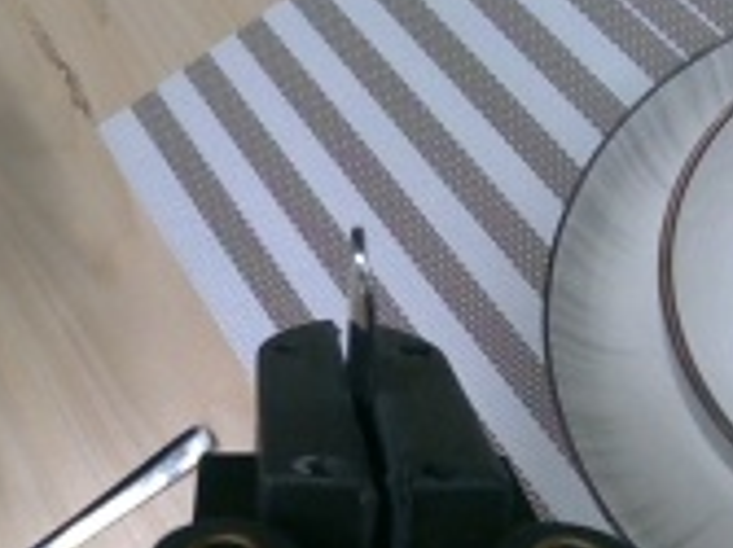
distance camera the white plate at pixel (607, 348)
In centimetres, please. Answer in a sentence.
The z-distance from the camera to the white plate at pixel (607, 348) is 25.4 centimetres.
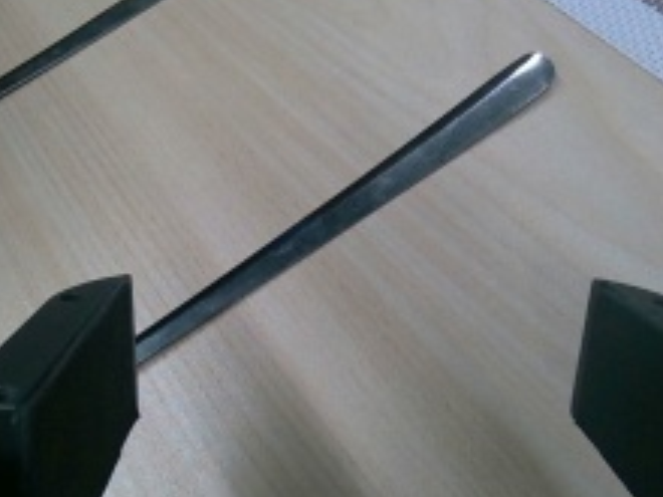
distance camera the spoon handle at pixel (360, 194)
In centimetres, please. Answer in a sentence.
The z-distance from the camera to the spoon handle at pixel (360, 194) is 14.6 centimetres.
